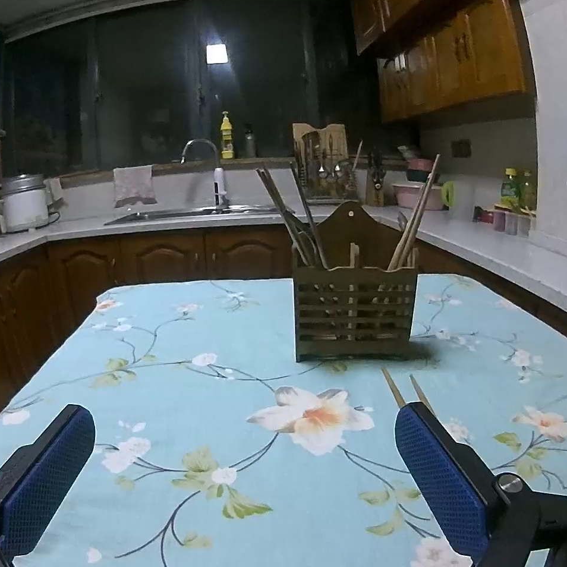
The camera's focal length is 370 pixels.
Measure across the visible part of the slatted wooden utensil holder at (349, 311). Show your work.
True size: about 19.0 cm
Opposite edges: (352, 201), (358, 356)
Apparent size = sqrt((358 - 352)^2 + (356 - 201)^2) = 155 px
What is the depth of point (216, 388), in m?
0.384
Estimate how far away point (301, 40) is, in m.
1.760
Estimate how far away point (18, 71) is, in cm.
176.2
